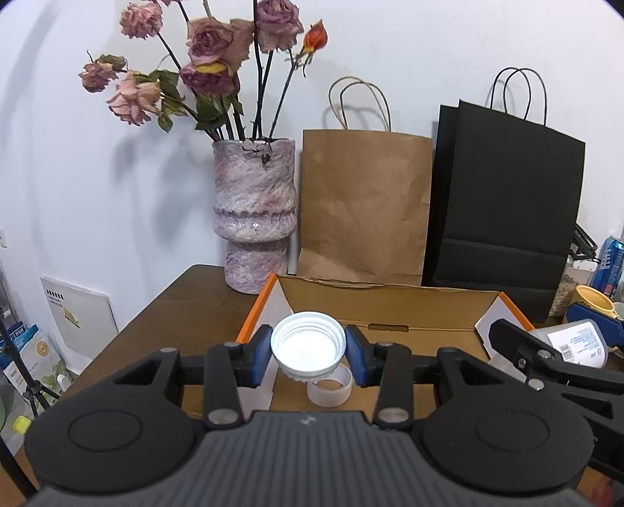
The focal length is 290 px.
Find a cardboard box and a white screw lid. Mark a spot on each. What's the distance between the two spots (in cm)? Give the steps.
Cardboard box: pixel (390, 298), depth ≈ 37.8 cm
White screw lid: pixel (307, 344), depth ≈ 13.4 cm
Difference in the image plane ≈ 10.9 cm
Depth difference = 37.8 - 13.4 = 24.4 cm
Distance = √(difference in the image plane² + depth difference²) = √(10.9² + 24.4²) = 26.7 cm
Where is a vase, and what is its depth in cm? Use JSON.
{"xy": [256, 218], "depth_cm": 40.3}
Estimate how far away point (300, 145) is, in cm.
46.7
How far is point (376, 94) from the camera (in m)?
0.42
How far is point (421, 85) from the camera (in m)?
0.40
